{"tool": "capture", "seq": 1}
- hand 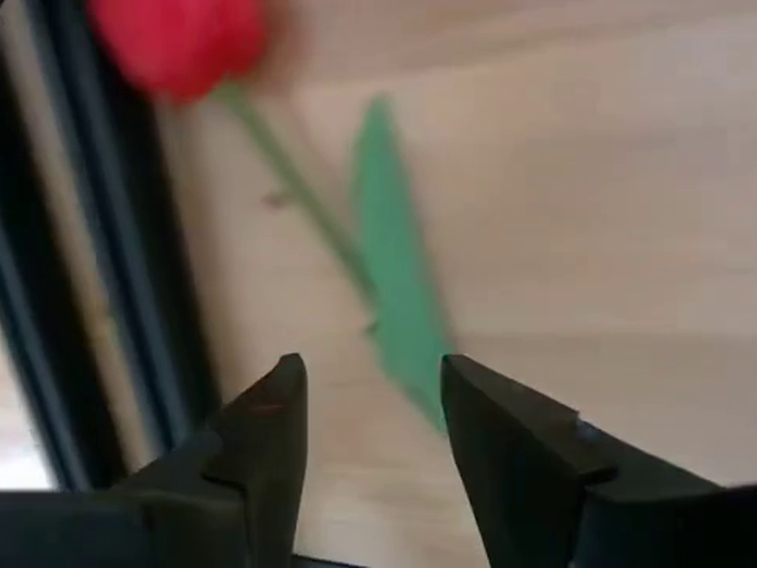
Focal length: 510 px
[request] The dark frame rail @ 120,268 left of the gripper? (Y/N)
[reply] Y
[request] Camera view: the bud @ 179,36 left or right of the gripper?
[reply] left
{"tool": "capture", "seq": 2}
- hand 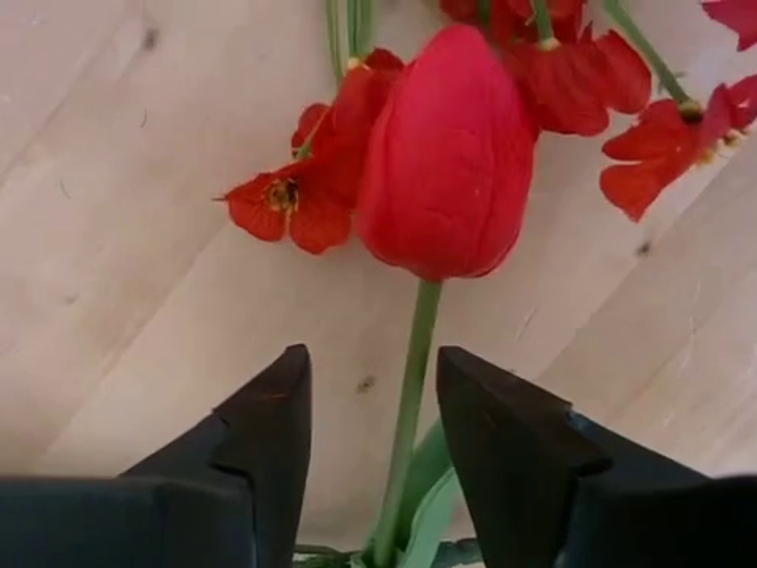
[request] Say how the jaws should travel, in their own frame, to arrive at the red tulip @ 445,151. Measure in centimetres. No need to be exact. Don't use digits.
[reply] one centimetre to the right, five centimetres up, zero centimetres back
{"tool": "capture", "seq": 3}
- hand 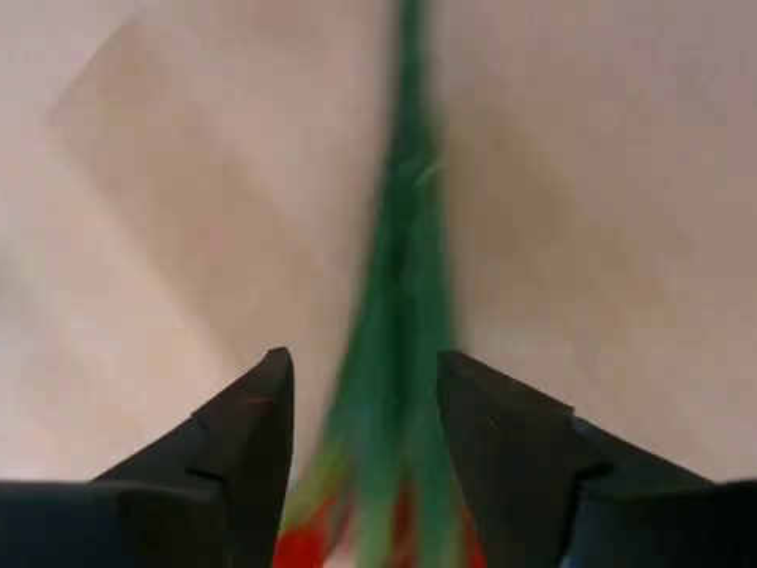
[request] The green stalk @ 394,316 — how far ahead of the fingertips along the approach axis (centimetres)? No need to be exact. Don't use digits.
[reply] four centimetres
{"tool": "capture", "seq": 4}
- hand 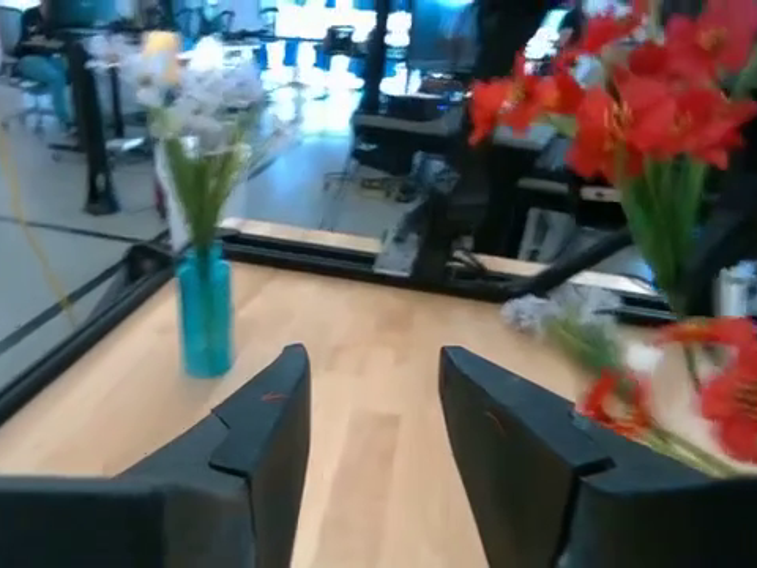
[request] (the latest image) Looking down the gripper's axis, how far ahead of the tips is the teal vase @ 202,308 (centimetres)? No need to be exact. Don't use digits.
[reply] thirty-eight centimetres
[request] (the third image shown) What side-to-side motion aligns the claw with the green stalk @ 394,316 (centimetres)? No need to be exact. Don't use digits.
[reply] one centimetre to the right
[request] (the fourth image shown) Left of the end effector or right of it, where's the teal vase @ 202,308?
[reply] left
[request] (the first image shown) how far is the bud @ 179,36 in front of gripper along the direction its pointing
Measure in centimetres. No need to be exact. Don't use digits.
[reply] five centimetres
